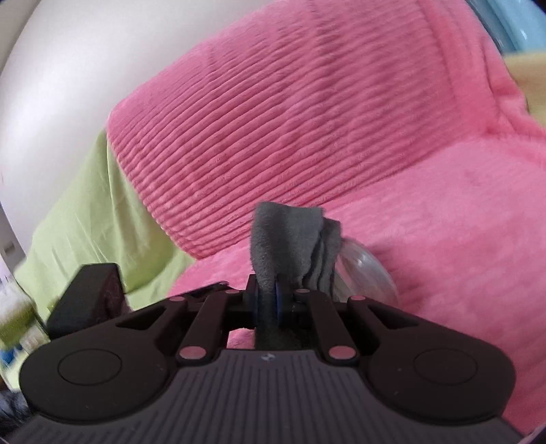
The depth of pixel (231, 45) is 14.2 inches.
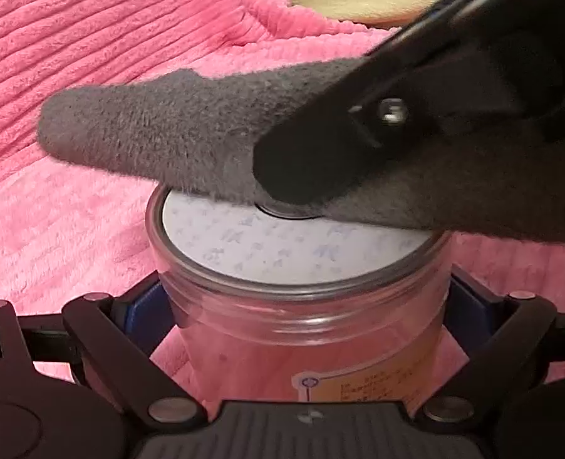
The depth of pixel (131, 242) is 9.4 inches.
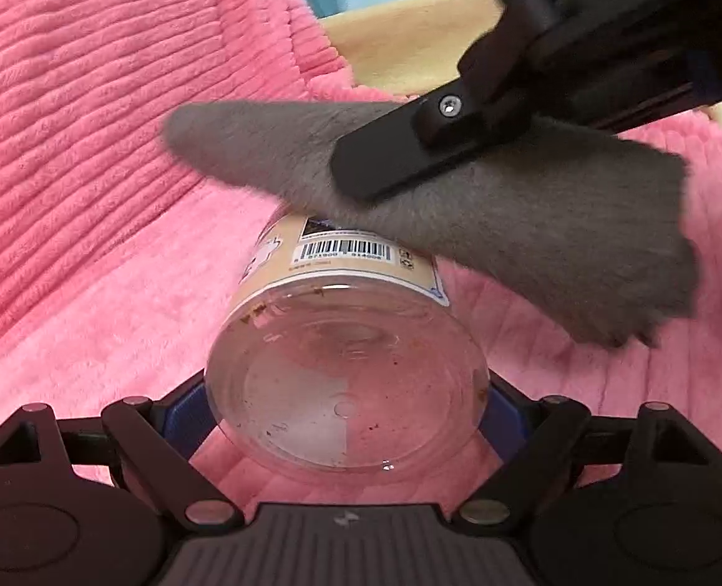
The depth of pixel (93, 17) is 12.5 inches.
